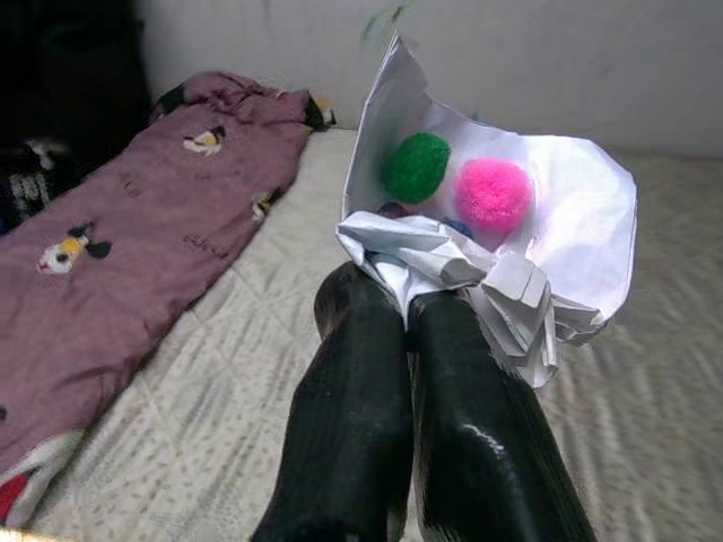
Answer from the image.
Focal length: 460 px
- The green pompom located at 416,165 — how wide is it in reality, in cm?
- 1.5 cm.
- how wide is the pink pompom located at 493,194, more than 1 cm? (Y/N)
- Y.
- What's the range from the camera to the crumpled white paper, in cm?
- 12.3 cm.
